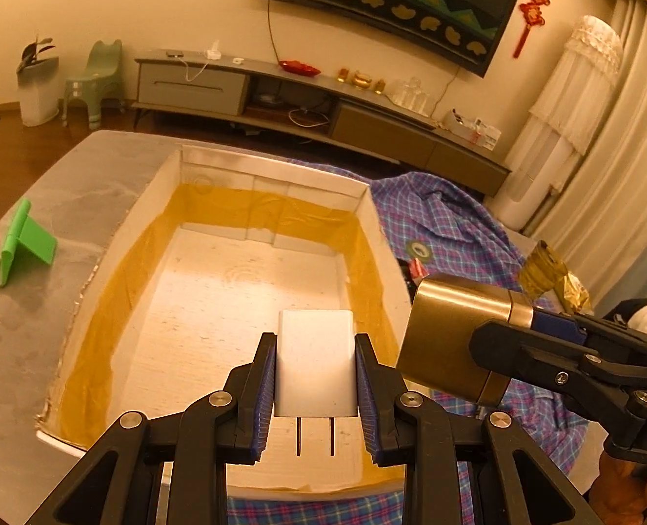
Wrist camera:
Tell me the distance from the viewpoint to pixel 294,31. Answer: ~1339 millimeters
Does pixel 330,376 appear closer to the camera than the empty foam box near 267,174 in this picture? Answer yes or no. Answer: Yes
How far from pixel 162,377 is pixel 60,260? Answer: ~210 millimeters
